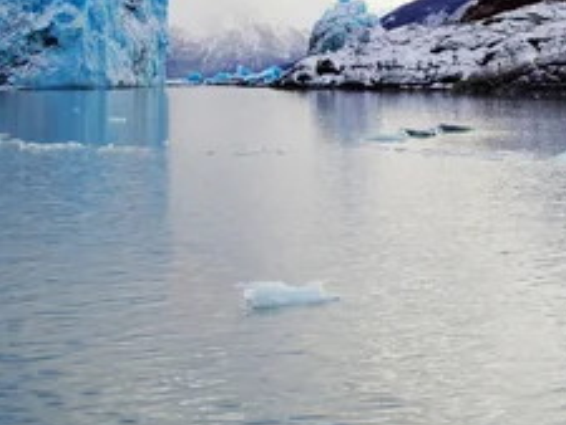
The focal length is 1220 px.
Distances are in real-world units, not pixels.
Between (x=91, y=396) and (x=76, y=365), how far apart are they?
4.07ft

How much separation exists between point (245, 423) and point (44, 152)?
1264 inches

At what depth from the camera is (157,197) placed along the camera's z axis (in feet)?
98.6

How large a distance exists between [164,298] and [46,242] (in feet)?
19.1

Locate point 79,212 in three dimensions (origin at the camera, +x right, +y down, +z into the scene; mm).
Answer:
(-4350, -34, 27192)

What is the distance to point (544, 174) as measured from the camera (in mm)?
33731

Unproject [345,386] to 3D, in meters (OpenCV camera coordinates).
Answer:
(0.69, 1.85, 13.32)

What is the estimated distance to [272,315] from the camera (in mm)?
16614

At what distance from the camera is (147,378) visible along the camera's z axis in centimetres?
1377

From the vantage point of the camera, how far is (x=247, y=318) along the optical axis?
16.5 meters

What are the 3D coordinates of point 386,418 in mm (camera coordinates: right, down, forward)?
(1026, 2021, 12214)

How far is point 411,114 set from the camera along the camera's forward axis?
224ft

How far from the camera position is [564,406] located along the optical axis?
1245 cm

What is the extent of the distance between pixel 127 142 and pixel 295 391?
37245 millimetres

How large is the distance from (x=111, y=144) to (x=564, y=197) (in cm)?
2293

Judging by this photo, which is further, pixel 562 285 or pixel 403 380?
pixel 562 285

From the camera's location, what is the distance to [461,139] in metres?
47.5

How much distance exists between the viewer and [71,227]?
2492 centimetres

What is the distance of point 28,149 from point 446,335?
3050 centimetres

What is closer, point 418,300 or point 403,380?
point 403,380
